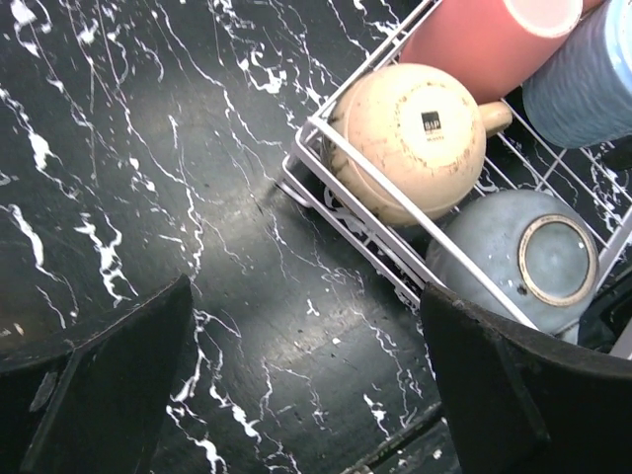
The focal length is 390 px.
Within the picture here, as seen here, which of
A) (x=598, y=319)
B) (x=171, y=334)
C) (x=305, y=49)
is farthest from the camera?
(x=598, y=319)

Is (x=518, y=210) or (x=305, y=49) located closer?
(x=518, y=210)

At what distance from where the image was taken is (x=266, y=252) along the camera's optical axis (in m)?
0.32

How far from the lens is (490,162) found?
0.37 m

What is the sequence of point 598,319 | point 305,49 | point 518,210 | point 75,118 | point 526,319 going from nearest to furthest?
point 526,319, point 518,210, point 75,118, point 305,49, point 598,319

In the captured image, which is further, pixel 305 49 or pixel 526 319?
pixel 305 49

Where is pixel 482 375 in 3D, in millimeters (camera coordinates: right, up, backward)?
(43, -34, -95)

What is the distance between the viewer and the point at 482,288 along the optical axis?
22.8cm

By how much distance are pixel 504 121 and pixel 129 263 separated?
288mm

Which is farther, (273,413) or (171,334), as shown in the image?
(273,413)

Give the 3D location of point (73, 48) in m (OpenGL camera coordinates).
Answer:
(-0.186, 0.151, -0.303)

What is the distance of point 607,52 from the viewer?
0.25 m

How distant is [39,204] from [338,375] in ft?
0.88

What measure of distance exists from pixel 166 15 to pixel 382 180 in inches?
10.03

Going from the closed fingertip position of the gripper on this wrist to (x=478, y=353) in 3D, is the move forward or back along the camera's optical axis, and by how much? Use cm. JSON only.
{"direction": "back", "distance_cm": 5.2}

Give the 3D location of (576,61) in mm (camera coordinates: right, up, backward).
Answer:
(192, 128, -275)

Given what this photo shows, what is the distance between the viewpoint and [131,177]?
30.3cm

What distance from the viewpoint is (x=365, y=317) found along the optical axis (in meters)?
0.33

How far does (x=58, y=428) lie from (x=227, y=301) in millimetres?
239

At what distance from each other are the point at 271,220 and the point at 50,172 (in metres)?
0.17

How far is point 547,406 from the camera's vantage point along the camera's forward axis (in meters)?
0.07

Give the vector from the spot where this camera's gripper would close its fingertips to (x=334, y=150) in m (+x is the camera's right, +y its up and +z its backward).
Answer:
(0.017, 0.072, -0.084)

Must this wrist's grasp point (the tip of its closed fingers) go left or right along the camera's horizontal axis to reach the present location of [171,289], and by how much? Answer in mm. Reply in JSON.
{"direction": "left", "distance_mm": 44}

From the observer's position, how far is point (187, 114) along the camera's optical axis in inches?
12.47

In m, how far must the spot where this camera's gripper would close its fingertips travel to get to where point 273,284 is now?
0.17

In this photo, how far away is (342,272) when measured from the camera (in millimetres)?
332

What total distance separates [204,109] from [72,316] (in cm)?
19.1
